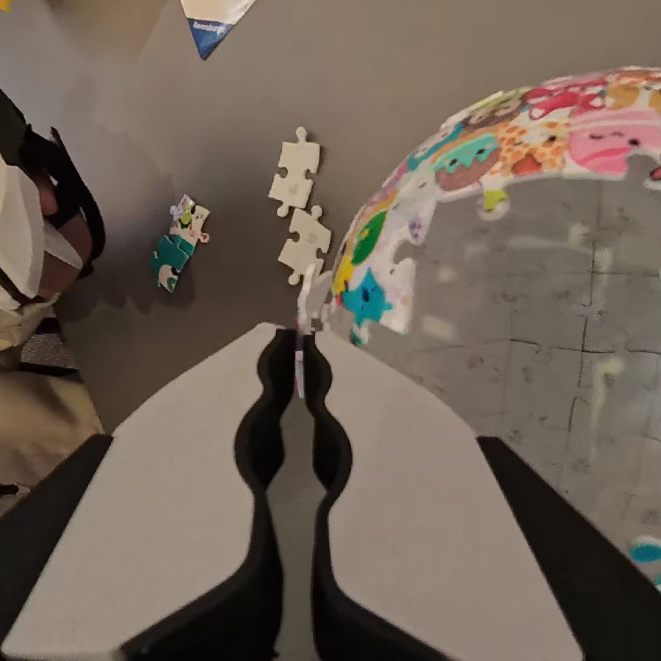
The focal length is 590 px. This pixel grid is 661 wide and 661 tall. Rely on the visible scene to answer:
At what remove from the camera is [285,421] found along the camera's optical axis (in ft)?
1.034

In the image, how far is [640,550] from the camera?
108mm

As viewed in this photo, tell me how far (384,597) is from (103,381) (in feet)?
1.307

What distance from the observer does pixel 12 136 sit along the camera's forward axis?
9.57 inches

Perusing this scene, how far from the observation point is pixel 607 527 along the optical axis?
4.30 inches

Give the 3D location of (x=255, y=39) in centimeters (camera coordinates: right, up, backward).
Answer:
(-4.1, 14.8, -32.1)

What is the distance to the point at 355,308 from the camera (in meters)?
0.132

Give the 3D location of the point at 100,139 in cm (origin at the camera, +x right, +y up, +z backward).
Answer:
(-16.0, 12.8, -41.2)

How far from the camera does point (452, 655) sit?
2.41 inches

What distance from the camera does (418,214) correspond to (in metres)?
0.125

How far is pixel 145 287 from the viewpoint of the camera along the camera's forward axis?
38.8 centimetres

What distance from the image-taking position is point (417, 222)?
12.4 centimetres

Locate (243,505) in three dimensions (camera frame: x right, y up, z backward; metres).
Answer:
(-0.012, -0.025, -0.079)
